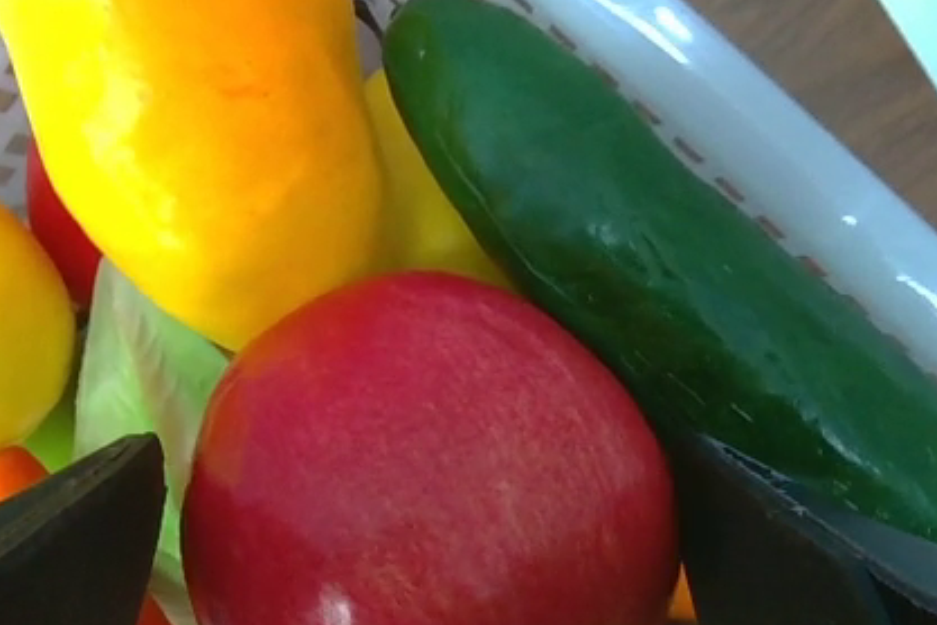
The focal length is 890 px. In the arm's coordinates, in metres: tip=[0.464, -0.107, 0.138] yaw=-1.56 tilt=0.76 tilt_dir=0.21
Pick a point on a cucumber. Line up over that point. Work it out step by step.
Cucumber: pixel (731, 342)
Where the gripper would land: (414, 450)
Gap right in the picture ≈ 0.050 m
Gap up in the picture ≈ 0.020 m
Picture right, in the arm's axes = (cos(yaw), sin(yaw)) = (cos(-1.56), sin(-1.56)) = (0.011, -1.000)
Picture up, in the arm's axes = (-sin(yaw), cos(yaw)) = (1.000, 0.011)
Move = gap right × picture right + gap up × picture up = 0.050 × (0.011, -1.000) + 0.020 × (1.000, 0.011) = (0.021, -0.050) m
New position = tip + move = (0.464, -0.107) + (0.021, -0.050) = (0.485, -0.157) m
Length of the move = √(0.021² + (-0.050)²) = 0.054 m
Lined up to begin with (within 0.02 m)? 0.054 ≥ 0.02, so no
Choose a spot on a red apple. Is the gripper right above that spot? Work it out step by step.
Red apple: pixel (428, 527)
Where the gripper would land: (414, 450)
Gap right in the picture ≈ 0.010 m
Gap up in the picture ≈ 0.002 m
Picture right, in the arm's axes = (cos(yaw), sin(yaw)) = (cos(-1.56), sin(-1.56)) = (0.011, -1.000)
Picture up, in the arm's axes = (-sin(yaw), cos(yaw)) = (1.000, 0.011)
Move = gap right × picture right + gap up × picture up = 0.010 × (0.011, -1.000) + 0.002 × (1.000, 0.011) = (0.002, -0.010) m
New position = tip + move = (0.464, -0.107) + (0.002, -0.010) = (0.466, -0.117) m
Length of the move = √(0.002² + (-0.010)²) = 0.010 m
Lined up (within 0.02 m)? 0.010 < 0.02, so yes
